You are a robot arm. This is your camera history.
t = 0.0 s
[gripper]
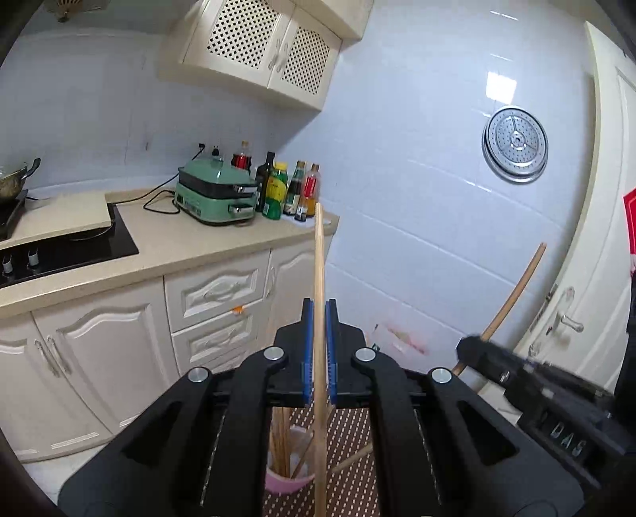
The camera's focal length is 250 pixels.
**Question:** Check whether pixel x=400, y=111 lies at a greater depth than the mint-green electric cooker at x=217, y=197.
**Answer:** yes

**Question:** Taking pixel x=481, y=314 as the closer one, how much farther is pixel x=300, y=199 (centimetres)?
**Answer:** 26.8 cm

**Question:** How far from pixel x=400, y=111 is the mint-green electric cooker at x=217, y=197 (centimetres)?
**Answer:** 79.5 cm

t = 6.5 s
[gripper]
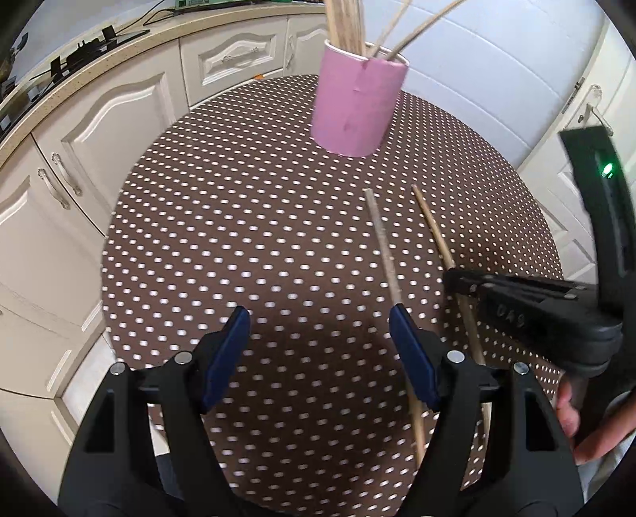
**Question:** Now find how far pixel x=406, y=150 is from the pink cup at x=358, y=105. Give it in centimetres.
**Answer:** 10.1 cm

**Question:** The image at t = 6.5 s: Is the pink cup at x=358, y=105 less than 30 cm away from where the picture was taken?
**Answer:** yes

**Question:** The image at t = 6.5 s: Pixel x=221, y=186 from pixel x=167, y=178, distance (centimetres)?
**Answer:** 6.2 cm

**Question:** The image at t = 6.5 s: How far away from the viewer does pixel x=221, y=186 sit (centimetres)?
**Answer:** 20.1 cm

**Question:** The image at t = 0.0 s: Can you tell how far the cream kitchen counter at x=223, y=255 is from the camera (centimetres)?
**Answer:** 66.1 cm

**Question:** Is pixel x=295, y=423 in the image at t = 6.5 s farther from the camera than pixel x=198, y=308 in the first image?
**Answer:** no

